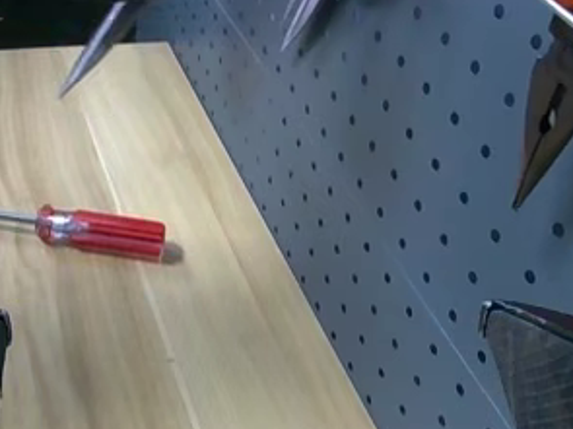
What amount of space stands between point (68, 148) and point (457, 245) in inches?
12.92

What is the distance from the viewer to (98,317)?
1.479ft

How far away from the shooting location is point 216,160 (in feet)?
1.938

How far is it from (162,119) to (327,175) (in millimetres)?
209

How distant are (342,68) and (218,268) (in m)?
0.153

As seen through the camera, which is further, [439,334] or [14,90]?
[14,90]

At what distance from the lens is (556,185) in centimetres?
29.9

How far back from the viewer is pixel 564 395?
91 mm

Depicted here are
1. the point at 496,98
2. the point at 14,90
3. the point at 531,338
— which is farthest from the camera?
the point at 14,90

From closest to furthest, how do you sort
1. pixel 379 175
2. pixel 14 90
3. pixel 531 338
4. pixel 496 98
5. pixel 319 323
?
pixel 531 338 < pixel 496 98 < pixel 379 175 < pixel 319 323 < pixel 14 90

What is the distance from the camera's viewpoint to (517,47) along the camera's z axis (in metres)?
0.309

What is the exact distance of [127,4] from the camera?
34.9 centimetres

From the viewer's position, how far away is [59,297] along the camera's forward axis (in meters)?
0.456

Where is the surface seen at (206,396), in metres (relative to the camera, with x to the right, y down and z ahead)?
(-0.044, 0.102, 0.423)

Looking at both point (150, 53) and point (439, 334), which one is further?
point (150, 53)

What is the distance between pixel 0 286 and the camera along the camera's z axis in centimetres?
45.4

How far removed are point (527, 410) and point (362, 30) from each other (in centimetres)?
32.9

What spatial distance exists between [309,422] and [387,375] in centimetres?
5.0

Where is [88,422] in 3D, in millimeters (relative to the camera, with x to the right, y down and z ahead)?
(-105, 111, 394)

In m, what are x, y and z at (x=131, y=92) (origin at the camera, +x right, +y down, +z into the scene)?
(-0.131, -0.103, 0.644)

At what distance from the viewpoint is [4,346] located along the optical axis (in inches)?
3.91

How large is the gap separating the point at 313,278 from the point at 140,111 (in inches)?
9.05

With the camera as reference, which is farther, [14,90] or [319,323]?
[14,90]
